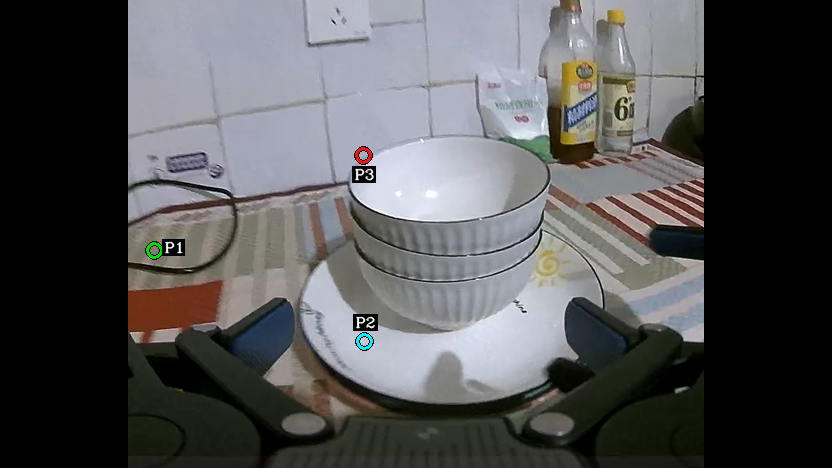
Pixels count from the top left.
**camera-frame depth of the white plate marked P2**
27.5 centimetres

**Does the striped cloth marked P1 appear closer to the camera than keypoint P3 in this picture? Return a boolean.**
true

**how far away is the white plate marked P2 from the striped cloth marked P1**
33.9 centimetres

